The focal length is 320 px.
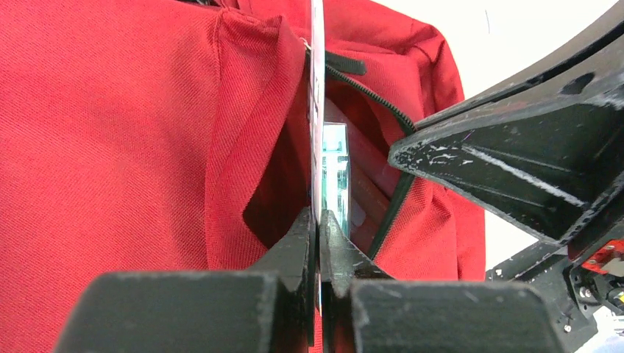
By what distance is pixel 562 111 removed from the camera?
10.7cm

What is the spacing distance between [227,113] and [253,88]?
22 millimetres

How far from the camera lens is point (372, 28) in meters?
0.284

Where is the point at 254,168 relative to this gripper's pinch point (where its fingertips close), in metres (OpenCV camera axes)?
(-0.030, -0.023, 0.005)

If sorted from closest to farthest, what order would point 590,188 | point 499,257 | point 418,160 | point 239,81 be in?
1. point 590,188
2. point 418,160
3. point 239,81
4. point 499,257

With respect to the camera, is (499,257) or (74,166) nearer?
(74,166)

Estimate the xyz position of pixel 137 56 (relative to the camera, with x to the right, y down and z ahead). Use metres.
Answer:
(-0.096, -0.064, 0.168)

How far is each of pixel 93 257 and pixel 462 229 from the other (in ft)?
0.923

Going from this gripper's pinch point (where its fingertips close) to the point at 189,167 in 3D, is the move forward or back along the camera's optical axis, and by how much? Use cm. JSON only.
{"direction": "forward", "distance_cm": 2.3}

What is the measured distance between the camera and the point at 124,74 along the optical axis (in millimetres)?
167

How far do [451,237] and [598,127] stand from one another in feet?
0.501

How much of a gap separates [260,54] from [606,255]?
185 millimetres

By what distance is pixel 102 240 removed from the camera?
0.548ft

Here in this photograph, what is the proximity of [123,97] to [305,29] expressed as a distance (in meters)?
0.154

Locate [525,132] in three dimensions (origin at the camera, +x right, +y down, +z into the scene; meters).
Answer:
(0.078, -0.016, 0.119)

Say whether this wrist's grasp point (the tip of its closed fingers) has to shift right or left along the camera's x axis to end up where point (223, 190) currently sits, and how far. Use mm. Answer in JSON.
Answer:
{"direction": "left", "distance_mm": 48}

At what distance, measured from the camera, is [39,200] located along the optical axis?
16.2 cm

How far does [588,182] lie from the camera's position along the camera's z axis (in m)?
0.116

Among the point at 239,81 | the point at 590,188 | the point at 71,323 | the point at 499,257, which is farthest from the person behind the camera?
the point at 499,257

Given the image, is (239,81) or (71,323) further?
(239,81)

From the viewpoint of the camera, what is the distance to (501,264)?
0.386 metres

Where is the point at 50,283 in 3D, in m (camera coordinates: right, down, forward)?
(-0.137, 0.055, 0.161)

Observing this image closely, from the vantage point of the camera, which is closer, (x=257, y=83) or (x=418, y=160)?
(x=418, y=160)

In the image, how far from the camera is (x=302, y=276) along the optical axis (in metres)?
0.075

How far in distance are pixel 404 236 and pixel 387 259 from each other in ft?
0.064

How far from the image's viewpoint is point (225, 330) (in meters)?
0.030

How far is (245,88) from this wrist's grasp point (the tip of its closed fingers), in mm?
83
